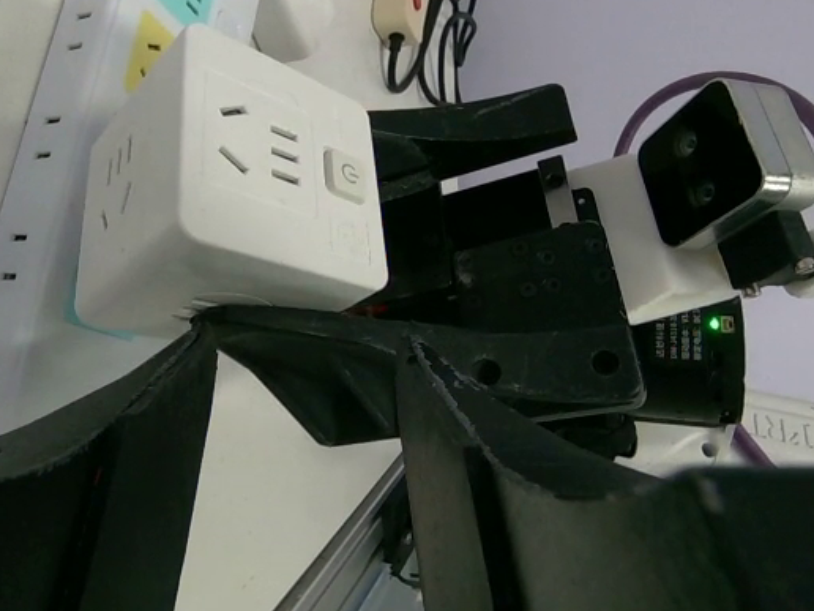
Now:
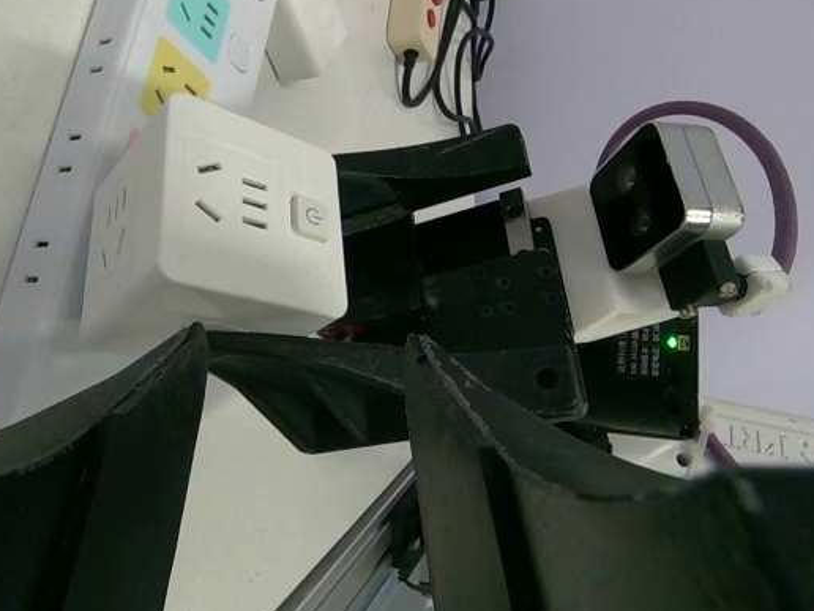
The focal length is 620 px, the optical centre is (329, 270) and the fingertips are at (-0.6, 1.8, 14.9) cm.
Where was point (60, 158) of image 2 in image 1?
[37, 145]
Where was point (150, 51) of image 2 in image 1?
[134, 26]
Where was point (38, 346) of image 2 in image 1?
[16, 351]
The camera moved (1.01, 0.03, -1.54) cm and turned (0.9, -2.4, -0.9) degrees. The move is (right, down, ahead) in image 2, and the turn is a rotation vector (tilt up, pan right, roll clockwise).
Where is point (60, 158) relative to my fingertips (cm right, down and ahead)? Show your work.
In image 1: (37, 145)
Lens distortion: small, but there's too little parallax to triangulate reliably
Depth by eye ~ 22.6 cm
Right of the camera = (x - centre x) * depth / focal length = (60 - 329) * 22.6 / 620 = -9.8 cm
Down from the camera = (y - centre y) * depth / focal length = (158 - 270) * 22.6 / 620 = -4.1 cm
Offset = (right, down, depth) - fingertips = (-9.8, -4.1, 22.6) - (-0.6, 1.8, 14.9) = (-9.2, -5.9, 7.7) cm
Is that point where the fingertips would close? no
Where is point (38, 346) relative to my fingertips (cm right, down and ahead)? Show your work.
In image 1: (16, 351)
Lens distortion: small
Corrected for the turn = (16, 351) rotated by (-0.9, 2.4, 0.9) degrees = (46, 355)
Parallax in y = 355 - 346 = 9 px, too small to triangulate
Depth by eye ~ 20.2 cm
Right of the camera = (x - centre x) * depth / focal length = (38 - 329) * 20.2 / 620 = -9.5 cm
Down from the camera = (y - centre y) * depth / focal length = (346 - 270) * 20.2 / 620 = 2.5 cm
Offset = (right, down, depth) - fingertips = (-9.5, 2.5, 20.2) - (-0.6, 1.8, 14.9) = (-8.9, 0.7, 5.3) cm
Is that point where the fingertips would close? no
